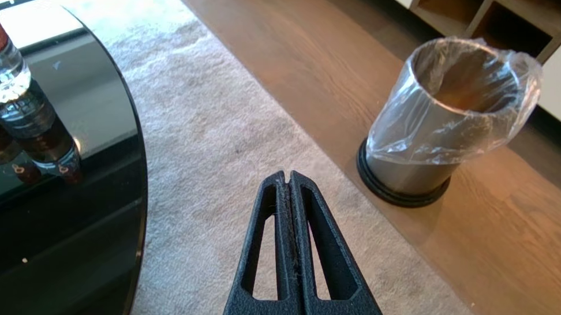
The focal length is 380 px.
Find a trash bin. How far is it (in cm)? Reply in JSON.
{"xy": [438, 115], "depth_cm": 63.6}
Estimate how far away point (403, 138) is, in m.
0.686
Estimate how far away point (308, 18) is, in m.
1.206
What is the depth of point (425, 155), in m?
0.673
